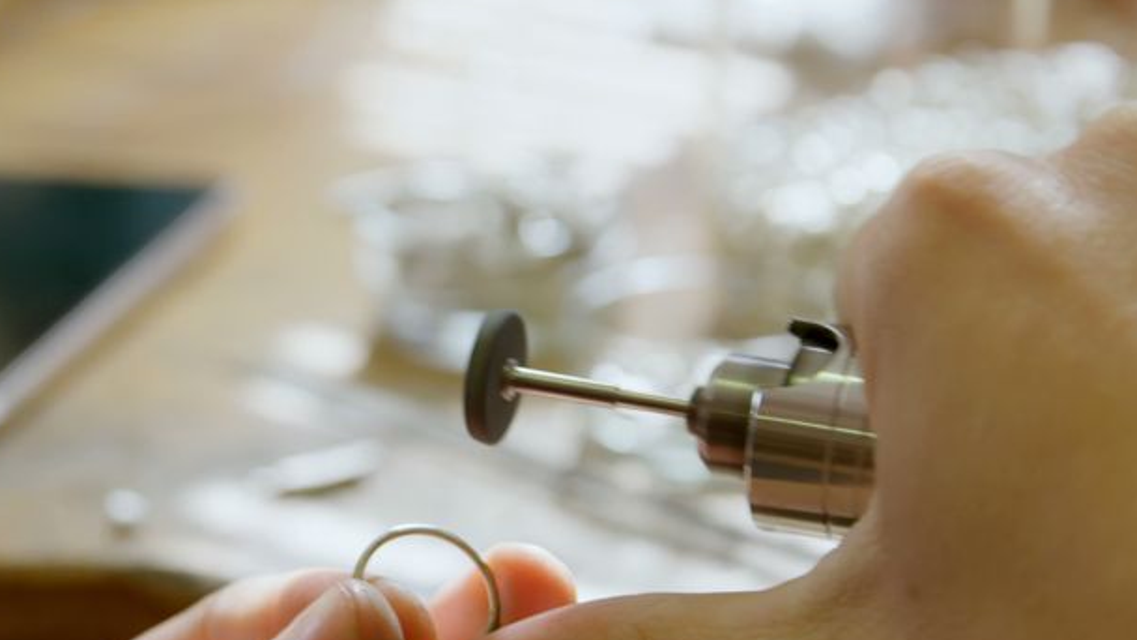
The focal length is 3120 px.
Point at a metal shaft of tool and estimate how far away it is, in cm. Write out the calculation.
Location: (590, 390)
Opposite edges: (507, 377), (687, 408)
Span in pixels = √((687 − 507)² + (408 − 377)²) = 183 px
Actual span ≈ 2.3 cm
Distance = focal length × actual span ÷ span in pixels = 3120 × 2.3 ÷ 183 = 39.2 cm
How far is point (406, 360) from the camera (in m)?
0.63
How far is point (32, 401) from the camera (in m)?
0.61
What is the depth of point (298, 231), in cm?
70.3
